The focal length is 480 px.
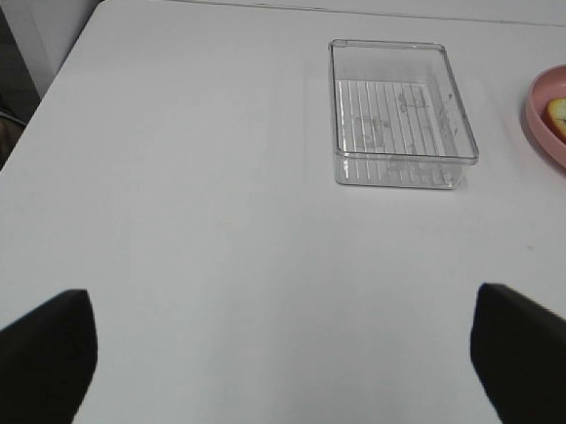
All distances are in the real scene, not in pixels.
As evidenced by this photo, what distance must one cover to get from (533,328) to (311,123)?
17.88 inches

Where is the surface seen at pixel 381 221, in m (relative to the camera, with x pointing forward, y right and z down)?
(0.452, 0.092, 0.009)

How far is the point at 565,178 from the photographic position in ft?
1.638

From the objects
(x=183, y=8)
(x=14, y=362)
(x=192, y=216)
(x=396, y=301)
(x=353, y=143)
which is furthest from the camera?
(x=183, y=8)

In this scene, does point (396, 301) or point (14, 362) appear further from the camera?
point (396, 301)

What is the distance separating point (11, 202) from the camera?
0.444 m

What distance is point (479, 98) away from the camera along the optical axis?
0.576 m

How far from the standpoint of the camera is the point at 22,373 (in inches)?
3.55

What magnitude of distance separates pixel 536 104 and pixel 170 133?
415mm

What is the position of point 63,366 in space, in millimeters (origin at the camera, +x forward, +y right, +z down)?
(105, -47, 33)

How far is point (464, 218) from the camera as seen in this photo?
1.510 ft

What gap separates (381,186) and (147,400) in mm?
283

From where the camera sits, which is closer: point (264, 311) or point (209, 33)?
point (264, 311)

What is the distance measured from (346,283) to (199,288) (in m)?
0.123

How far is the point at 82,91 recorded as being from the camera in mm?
548

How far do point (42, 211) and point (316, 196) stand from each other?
0.827 ft

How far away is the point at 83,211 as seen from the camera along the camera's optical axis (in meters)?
0.442

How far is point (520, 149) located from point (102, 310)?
1.466 ft

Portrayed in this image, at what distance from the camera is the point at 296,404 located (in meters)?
0.345

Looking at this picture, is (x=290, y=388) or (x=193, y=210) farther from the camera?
(x=193, y=210)

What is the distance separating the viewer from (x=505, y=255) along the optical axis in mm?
436

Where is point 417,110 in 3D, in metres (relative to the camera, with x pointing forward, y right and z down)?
(0.557, 0.156, -0.118)

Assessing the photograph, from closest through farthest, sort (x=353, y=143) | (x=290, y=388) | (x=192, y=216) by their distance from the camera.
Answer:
(x=290, y=388)
(x=192, y=216)
(x=353, y=143)
